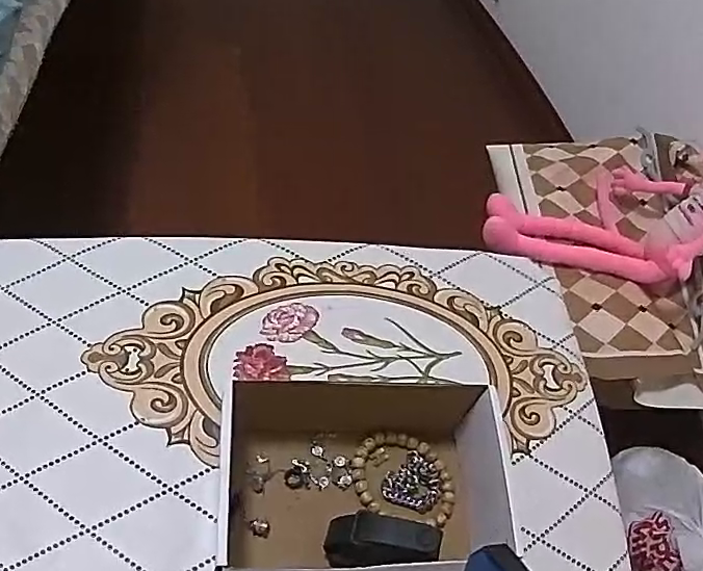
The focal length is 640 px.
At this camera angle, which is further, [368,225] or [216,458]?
[368,225]

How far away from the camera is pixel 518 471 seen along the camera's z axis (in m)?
0.47

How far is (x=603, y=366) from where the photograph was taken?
0.85m

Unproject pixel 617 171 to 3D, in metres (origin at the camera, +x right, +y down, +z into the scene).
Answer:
(0.475, -0.206, 1.048)

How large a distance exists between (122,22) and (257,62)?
441 mm

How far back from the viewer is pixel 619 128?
1.25 metres

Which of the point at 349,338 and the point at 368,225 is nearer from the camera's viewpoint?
the point at 349,338

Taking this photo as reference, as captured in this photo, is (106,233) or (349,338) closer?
(349,338)

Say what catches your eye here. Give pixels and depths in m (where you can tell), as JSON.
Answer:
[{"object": "beaded bracelet", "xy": [374, 452]}, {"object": "white cardboard box", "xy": [494, 489], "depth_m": 0.395}, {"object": "black case", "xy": [385, 541], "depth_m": 0.359}]

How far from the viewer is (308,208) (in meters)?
1.25

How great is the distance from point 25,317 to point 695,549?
0.86 meters

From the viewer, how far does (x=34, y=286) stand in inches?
19.22

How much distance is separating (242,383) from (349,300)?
167 millimetres

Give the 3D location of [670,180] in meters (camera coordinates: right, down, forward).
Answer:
(0.565, -0.192, 1.011)

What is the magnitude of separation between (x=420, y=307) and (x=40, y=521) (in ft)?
1.14

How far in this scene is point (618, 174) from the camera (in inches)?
41.15

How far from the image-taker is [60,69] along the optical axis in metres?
1.45

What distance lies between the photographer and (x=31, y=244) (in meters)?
0.52
